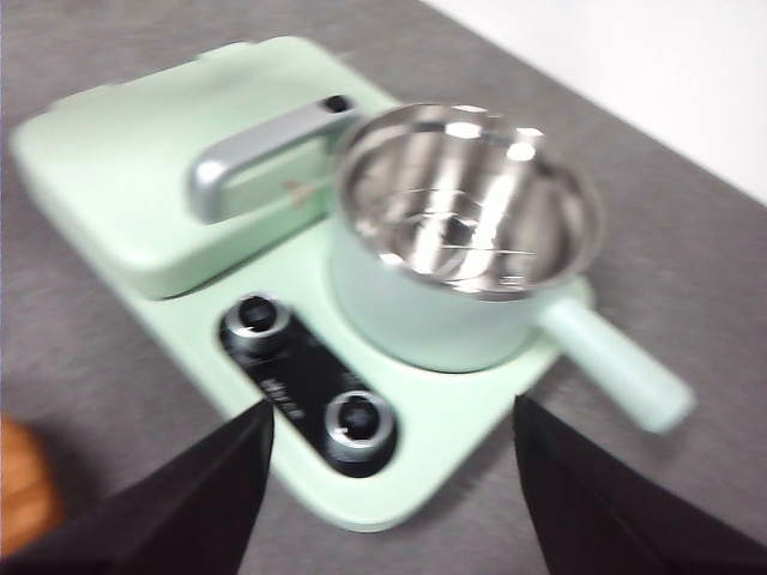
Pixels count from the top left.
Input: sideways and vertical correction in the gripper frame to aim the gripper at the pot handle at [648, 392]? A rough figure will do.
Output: Shift 13 cm right and 8 cm down.
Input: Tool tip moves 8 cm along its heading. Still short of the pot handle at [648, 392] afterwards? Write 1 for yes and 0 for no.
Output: 1
